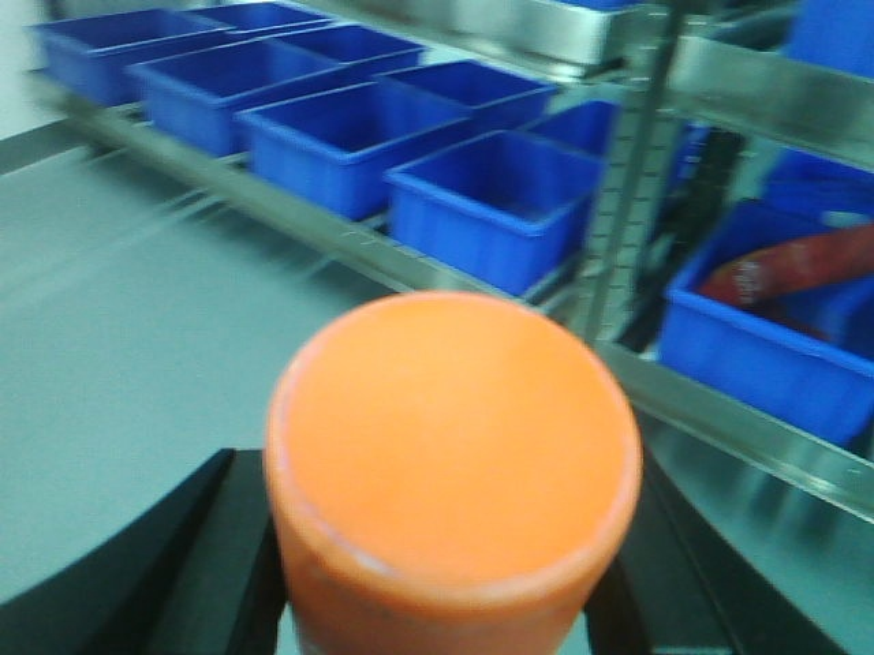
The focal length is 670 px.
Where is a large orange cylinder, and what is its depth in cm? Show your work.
Location: (451, 437)
Opposite edges: (265, 472), (641, 472)
Size in the image = 641 - 265 = 376 px
Actual size: about 4.9 cm
Distance = focal length * actual size / size in the image = 670 * 4.9 / 376 = 8.7 cm
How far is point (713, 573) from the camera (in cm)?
8.6
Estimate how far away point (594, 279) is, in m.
1.254
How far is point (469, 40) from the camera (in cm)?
104.0
